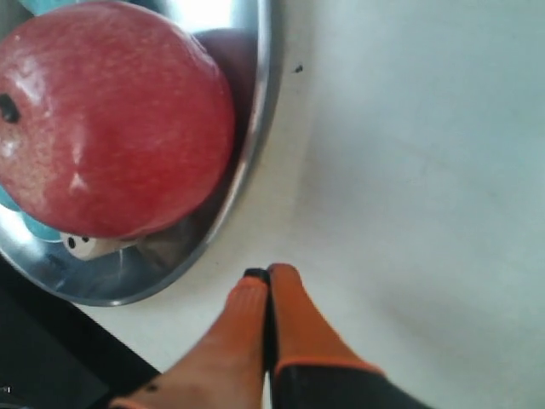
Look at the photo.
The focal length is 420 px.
Operator: What horizontal-and-vertical displacement aligns the gripper with the red apple at [117, 118]? No need to be exact.
Robot: left 4 cm; up 5 cm
Operator: How far forward must the end effector still travel before its fingertips draw level with the red apple at [117, 118]? No need to be exact.
Robot: 1 cm
